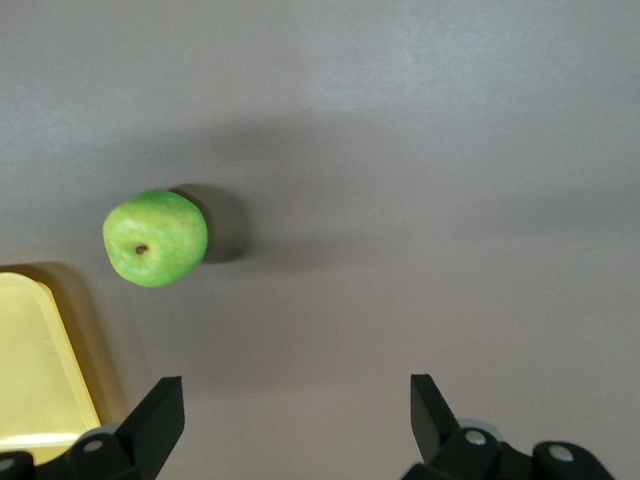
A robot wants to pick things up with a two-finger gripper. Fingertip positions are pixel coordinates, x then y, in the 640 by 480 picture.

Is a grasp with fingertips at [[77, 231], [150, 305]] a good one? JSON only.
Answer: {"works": false, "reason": "misses"}

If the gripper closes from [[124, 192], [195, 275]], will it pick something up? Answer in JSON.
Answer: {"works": true}

